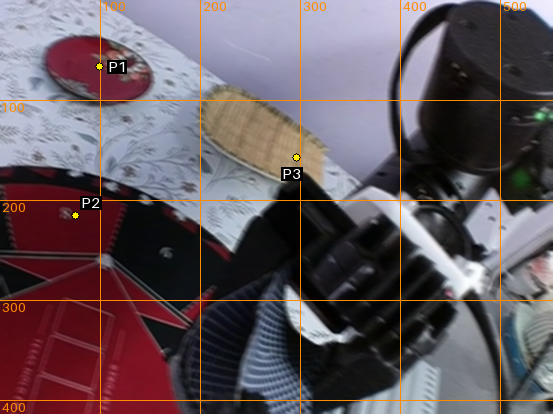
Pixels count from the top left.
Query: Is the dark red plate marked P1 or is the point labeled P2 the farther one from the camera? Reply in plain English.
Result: The dark red plate marked P1 is further away.
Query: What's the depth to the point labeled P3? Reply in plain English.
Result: Around 60.2 cm.
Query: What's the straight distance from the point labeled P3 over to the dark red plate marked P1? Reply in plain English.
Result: Best guess: 32.0 cm.
